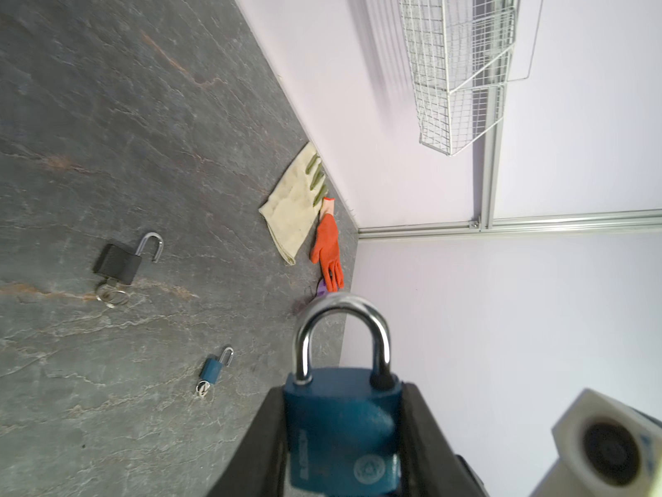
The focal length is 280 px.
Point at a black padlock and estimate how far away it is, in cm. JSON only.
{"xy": [117, 264], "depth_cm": 26.7}
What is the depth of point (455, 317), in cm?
76.8
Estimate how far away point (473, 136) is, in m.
0.61
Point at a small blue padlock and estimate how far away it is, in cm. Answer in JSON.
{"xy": [208, 377], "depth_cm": 36.2}
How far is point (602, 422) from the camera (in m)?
0.11
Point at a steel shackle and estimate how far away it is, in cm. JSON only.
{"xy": [335, 302], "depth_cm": 8.6}
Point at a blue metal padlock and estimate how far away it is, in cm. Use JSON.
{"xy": [341, 402], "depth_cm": 8.0}
